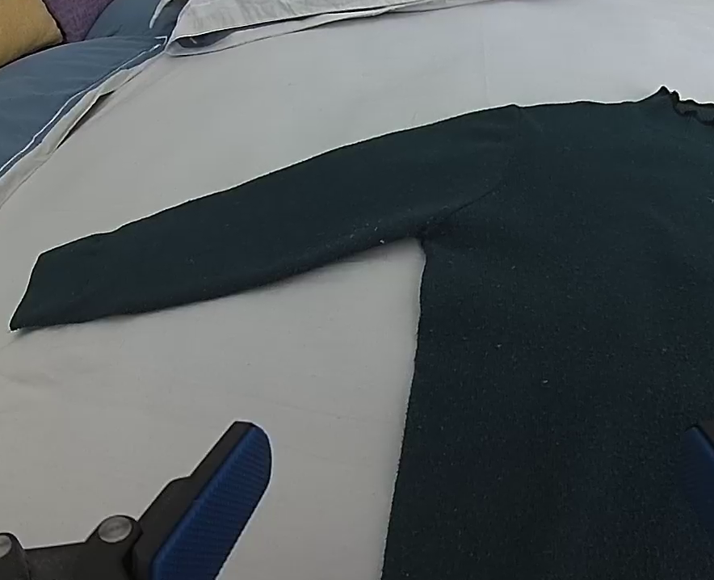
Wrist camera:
### Give me the range from the camera to the spot at (123, 524).
0.079 m

### Give me the range from the camera to the spot at (244, 569).
0.205 m

### Give me the range from the camera to the spot at (142, 7).
0.887 m

### Give me the range from the camera to the spot at (342, 213).
0.342 m

